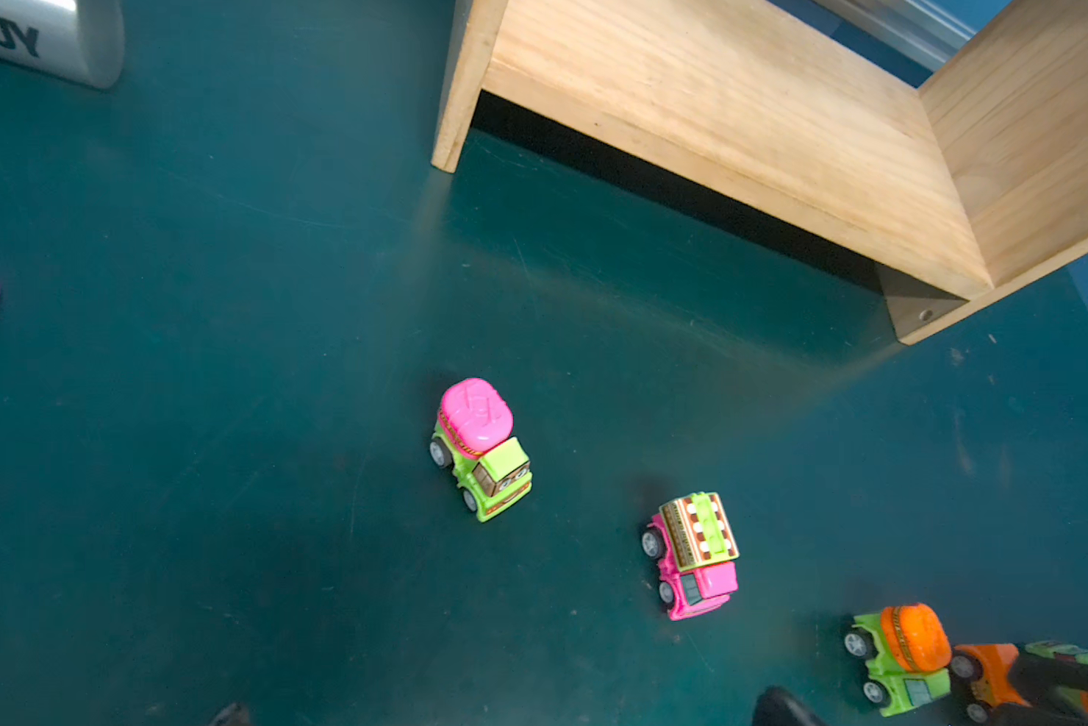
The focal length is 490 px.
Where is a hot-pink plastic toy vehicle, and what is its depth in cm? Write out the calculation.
Position in the image: (688, 530)
Opposite edges: (658, 567), (735, 541)
Apparent size = √((735 - 658)² + (567 - 541)²) = 81 px
Actual size ≈ 3.6 cm
Distance = focal length × actual size / apparent size = 490 × 3.6 / 81 = 21.8 cm
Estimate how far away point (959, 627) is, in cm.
30.6
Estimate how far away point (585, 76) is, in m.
0.249
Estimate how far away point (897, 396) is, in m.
0.368
